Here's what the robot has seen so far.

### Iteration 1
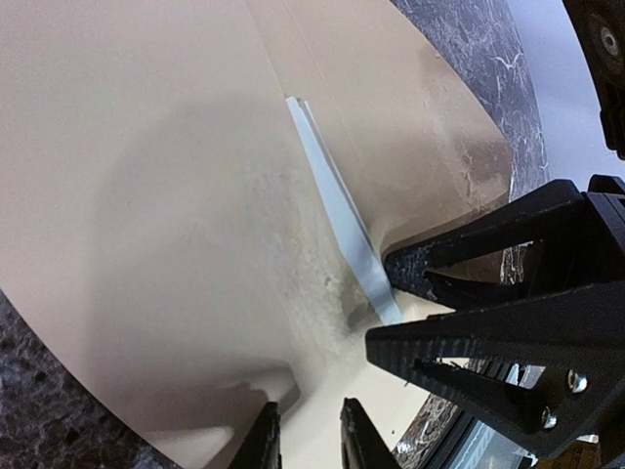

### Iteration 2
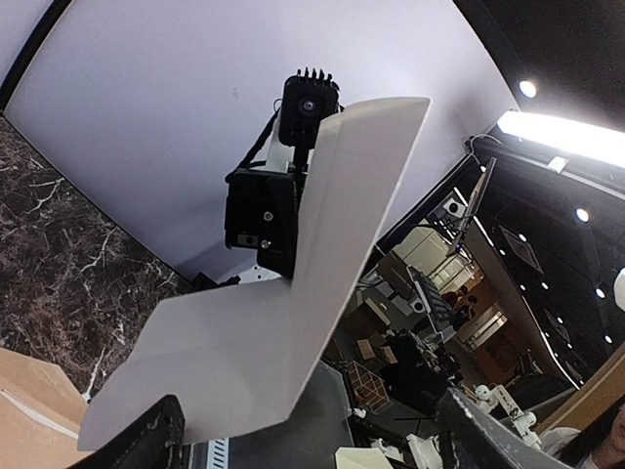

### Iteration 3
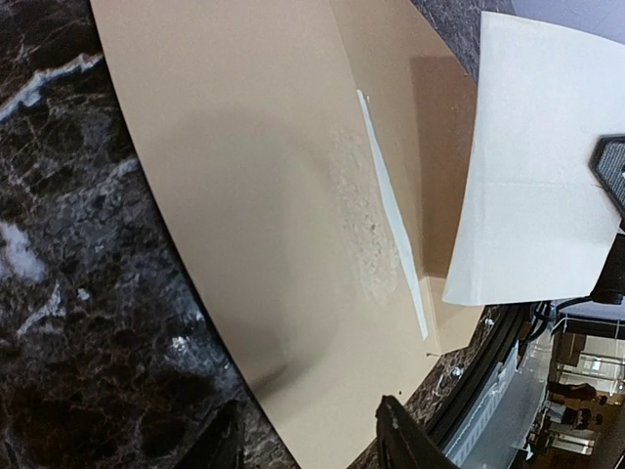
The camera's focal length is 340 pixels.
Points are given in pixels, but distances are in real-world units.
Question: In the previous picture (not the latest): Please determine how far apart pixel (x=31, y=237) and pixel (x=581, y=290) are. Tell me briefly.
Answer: Close to 530.0 centimeters.

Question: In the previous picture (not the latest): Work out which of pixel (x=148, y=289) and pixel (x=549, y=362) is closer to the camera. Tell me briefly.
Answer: Closer: pixel (x=148, y=289)

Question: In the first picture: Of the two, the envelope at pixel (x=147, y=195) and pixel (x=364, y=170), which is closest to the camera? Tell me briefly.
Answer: Should be the envelope at pixel (x=147, y=195).

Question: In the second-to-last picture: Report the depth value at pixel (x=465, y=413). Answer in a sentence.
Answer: It's 7.5 centimeters away.

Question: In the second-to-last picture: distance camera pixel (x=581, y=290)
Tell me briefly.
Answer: 347.2 centimeters or so.

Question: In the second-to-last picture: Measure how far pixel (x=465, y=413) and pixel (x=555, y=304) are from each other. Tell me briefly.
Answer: Roughly 581.1 centimeters.

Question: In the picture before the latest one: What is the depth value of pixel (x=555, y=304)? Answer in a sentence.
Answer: Its depth is about 421.5 centimeters.

